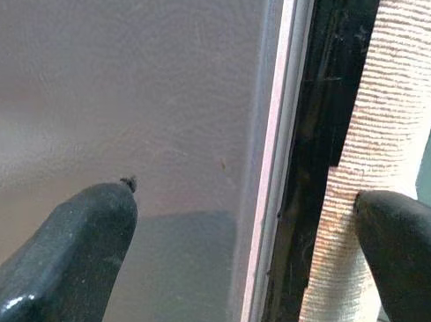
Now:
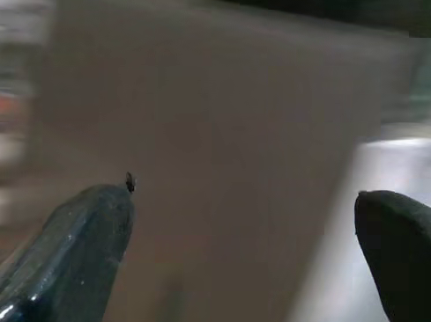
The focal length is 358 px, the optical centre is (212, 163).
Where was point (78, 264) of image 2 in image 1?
on the gripper
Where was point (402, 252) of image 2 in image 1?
on the gripper
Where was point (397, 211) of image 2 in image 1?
on the gripper
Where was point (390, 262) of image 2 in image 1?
on the gripper
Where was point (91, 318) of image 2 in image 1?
on the gripper
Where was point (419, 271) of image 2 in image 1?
on the gripper
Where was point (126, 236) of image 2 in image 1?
on the gripper
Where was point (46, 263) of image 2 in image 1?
on the gripper
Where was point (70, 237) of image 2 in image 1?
on the gripper
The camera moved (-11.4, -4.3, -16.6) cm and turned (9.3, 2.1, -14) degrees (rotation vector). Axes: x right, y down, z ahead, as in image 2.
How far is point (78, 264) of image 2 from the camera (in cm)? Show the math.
Same point in image 1: it moves with the camera, so can't triangulate
Depth by eye ≈ 6.7 cm
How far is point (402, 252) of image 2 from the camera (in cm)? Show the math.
Same point in image 1: it moves with the camera, so can't triangulate
Depth by eye ≈ 7.8 cm
